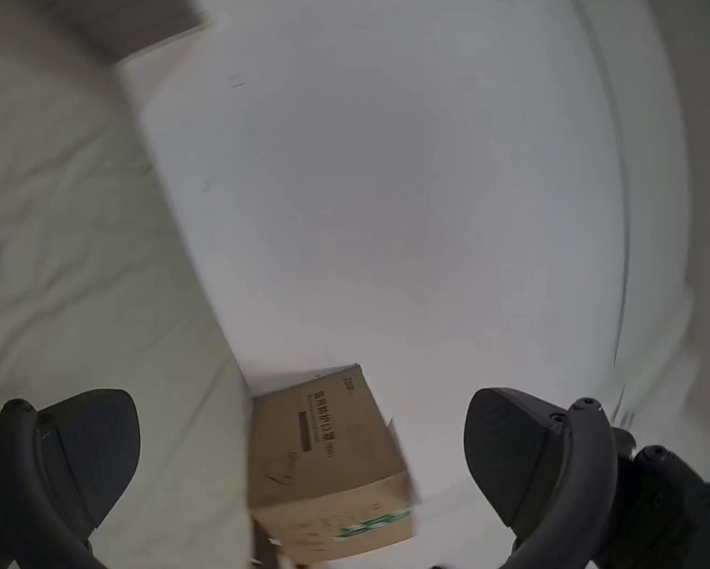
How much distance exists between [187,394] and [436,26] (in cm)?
163.2

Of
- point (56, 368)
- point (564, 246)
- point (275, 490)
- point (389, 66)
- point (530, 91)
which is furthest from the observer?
point (564, 246)

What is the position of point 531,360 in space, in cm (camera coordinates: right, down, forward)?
(113.4, 49.8, 177.2)

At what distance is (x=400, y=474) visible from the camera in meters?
0.849

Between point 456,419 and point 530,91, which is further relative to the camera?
point 456,419

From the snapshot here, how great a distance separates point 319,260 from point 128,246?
0.712 m

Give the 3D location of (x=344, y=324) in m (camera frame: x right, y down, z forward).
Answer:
(-0.043, 0.168, 1.309)

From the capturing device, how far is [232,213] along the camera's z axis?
1.031 metres

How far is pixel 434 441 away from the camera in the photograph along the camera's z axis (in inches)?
69.02

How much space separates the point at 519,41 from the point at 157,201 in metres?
1.832

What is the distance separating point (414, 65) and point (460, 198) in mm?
590

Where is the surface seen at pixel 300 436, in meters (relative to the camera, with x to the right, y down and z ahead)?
(-0.176, 0.547, 1.016)

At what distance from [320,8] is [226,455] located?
158.9 centimetres

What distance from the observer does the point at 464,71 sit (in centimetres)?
110.2

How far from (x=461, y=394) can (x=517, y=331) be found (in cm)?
47.2

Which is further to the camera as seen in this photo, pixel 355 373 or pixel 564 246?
pixel 564 246

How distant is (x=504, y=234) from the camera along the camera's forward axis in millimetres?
1403

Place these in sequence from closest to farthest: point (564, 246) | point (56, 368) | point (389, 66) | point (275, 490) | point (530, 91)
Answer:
1. point (56, 368)
2. point (275, 490)
3. point (389, 66)
4. point (530, 91)
5. point (564, 246)

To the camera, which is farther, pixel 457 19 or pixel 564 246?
pixel 564 246

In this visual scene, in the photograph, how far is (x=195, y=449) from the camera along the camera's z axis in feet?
2.025

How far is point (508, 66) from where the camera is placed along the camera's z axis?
1150 millimetres

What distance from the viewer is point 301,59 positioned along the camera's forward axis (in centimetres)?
91.3

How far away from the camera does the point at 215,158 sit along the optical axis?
947 mm
